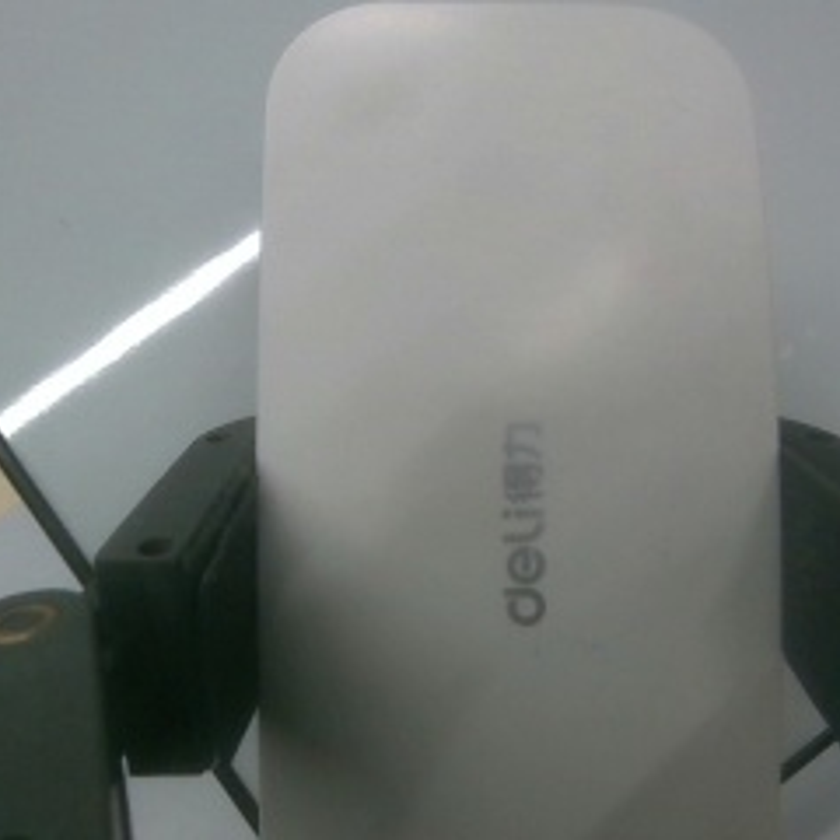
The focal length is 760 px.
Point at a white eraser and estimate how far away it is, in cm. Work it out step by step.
Position in the image: (516, 414)
Endpoints: (260, 423), (775, 423)
Size in the image = 775 − 260 = 515 px
Actual size ≈ 6.1 cm
Depth = focal length × actual size / size in the image = 760 × 6.1 / 515 = 9.0 cm
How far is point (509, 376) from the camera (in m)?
0.089
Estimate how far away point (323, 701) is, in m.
0.086
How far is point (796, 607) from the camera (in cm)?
8.7
